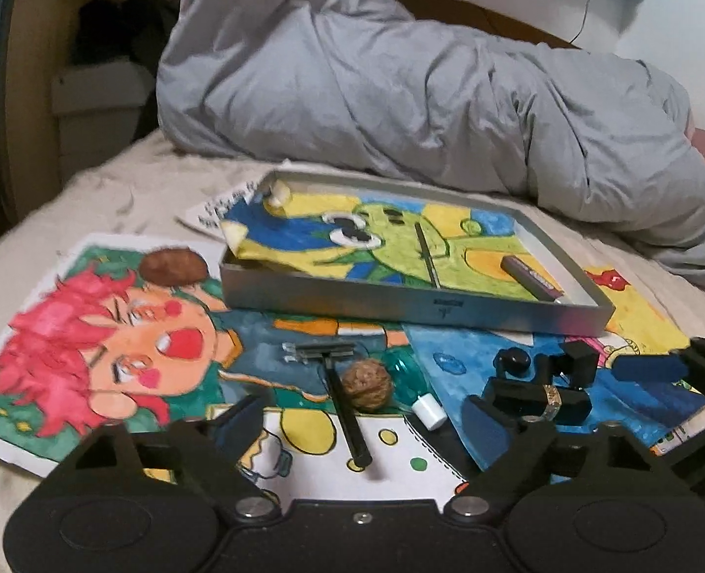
When you look at this photo, can you tell me which of the two, the spot at [174, 298] or the spot at [214, 203], is positioned farther away from the camera that took it?
=> The spot at [214, 203]
When you look at this photo, can you tell me which of the two, the spot at [563, 314] or the spot at [340, 102], is positioned farther away from the camera that took it?
=> The spot at [340, 102]
When you look at this photo, can you tell me which of the two, the spot at [533, 135] or the spot at [528, 289], is positioned farther away from the camera that took it?
=> The spot at [533, 135]
Depth of the spot at [51, 259] from the viewer (cm)?
=> 26.7 cm
How far would I have to move to get from the spot at [174, 298] to the spot at [533, 135] in a straight line (cm)?
=> 60.6 cm
Between the spot at [563, 314] and the spot at [214, 203], how far is it (cm)?
=> 39.4 cm
